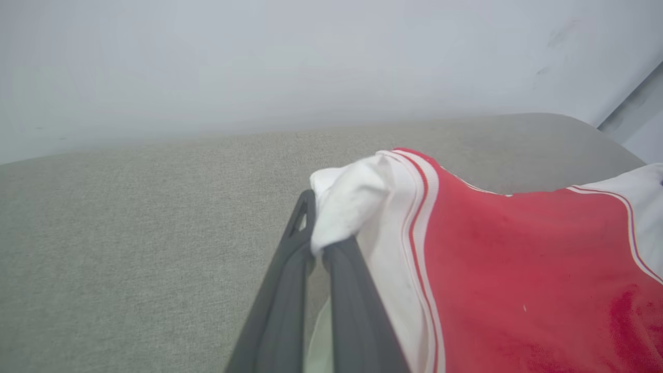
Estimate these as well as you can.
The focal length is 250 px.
The picture puts the pale wall at (311, 61) at a depth of 47 centimetres.
The surface at (250, 293) is at a depth of 21 centimetres.
Looking through the camera, the surface at (111, 276) is about 21 centimetres away.
The camera's distance to the surface at (105, 340) comes out to 18 centimetres.
Measured from the camera, the closer of the surface at (582, 177) and the surface at (509, 84) is the surface at (582, 177).
The camera is separated from the surface at (464, 85) by 60 centimetres.
The surface at (61, 330) lies at roughly 18 centimetres from the camera.
